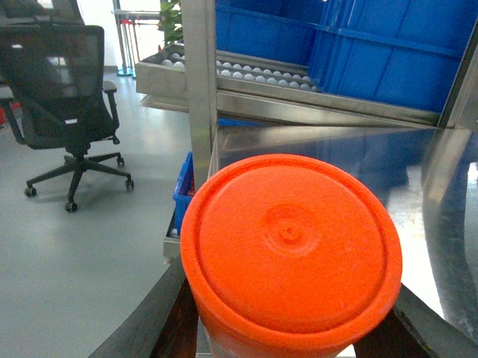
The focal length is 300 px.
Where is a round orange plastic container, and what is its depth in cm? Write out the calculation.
Location: (290, 250)
Edge pixels: (181, 255), (401, 255)
Apparent size = 401 - 181 = 220 px
Physical size ≈ 4.8 cm
Depth = focal length × physical size / apparent size = 300 × 4.8 / 220 = 6.5 cm
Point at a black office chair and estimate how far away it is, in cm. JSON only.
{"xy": [63, 98], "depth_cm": 160.9}
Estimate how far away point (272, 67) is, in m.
1.131
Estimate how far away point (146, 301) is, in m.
0.070
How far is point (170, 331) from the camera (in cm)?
6.4
